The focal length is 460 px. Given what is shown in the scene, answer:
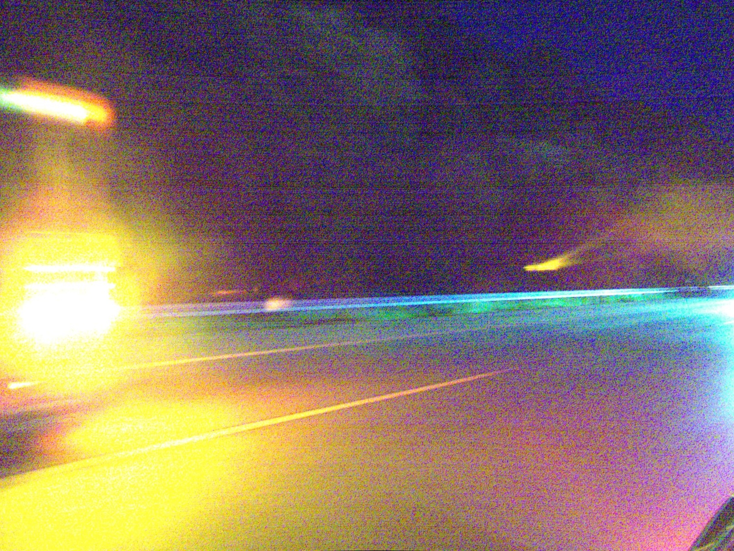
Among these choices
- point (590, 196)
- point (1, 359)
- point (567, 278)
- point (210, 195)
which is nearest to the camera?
point (1, 359)

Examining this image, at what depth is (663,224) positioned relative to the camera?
4700 centimetres

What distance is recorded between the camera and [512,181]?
34003mm

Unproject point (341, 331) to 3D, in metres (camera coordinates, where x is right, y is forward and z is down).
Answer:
(-0.67, 11.89, 1.40)

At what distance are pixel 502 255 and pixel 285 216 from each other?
1558 centimetres

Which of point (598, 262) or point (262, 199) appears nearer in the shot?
point (262, 199)

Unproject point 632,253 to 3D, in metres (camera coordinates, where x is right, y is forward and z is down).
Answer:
(24.90, 42.00, -1.96)

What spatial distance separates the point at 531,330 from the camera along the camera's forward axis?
1199 centimetres

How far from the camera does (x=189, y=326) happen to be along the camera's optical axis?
1254 cm

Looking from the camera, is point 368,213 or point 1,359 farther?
point 368,213

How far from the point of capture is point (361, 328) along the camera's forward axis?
1265 centimetres

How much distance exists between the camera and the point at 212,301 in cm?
1460

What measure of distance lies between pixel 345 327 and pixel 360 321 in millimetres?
1617

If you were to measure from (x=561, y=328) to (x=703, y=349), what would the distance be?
12.6 ft

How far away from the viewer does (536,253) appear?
1228 inches

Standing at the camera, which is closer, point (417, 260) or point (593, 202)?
point (417, 260)

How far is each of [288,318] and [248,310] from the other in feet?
7.24

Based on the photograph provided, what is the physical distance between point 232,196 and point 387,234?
7.93m

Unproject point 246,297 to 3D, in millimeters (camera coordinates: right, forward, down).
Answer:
(-3966, 15142, 700)

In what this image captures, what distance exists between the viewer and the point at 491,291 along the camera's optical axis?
2309 centimetres

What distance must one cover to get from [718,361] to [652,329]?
4.80 metres

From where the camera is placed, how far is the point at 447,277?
2089 cm

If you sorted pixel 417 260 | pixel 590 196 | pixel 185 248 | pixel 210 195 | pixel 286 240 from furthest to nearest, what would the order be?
pixel 590 196 → pixel 417 260 → pixel 210 195 → pixel 286 240 → pixel 185 248
